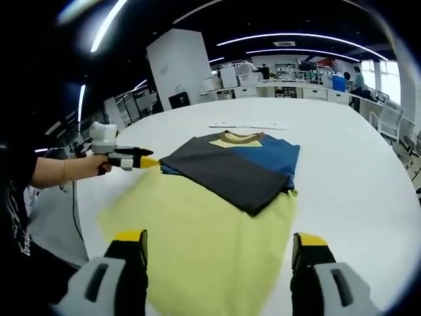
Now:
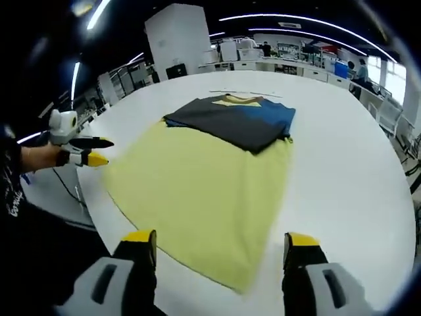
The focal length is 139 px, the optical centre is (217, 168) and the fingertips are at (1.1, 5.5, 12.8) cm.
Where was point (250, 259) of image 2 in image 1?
out of view
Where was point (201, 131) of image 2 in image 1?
[196, 182]
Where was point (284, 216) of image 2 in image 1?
[280, 289]
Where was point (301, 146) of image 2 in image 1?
[307, 196]
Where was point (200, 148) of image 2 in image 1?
[193, 206]
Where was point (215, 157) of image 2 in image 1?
[209, 219]
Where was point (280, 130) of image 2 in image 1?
[283, 181]
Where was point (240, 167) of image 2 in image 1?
[235, 234]
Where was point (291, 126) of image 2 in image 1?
[295, 172]
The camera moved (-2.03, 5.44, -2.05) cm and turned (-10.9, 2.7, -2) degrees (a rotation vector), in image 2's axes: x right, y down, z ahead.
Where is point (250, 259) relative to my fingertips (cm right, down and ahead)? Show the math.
Match in image 1: out of view, so can't triangulate
Depth ~ 11.2 cm
Right of the camera ~ 3.3 cm
Down from the camera ~ 8.8 cm
Offset = (right, down, depth) - fingertips = (3.3, 8.8, 11.2) - (1.1, 5.5, 12.8) = (2.2, 3.3, -1.6) cm
Between the fingers? no
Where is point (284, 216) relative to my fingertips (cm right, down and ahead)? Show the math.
Match in image 1: (280, 289)
Lens distortion: too large to triangulate
Depth ~ 13.6 cm
Right of the camera ~ 7.5 cm
Down from the camera ~ 5.4 cm
Offset = (right, down, depth) - fingertips = (7.5, 5.4, 13.6) - (1.1, 5.5, 12.8) = (6.4, -0.1, 0.8) cm
Between the fingers? no
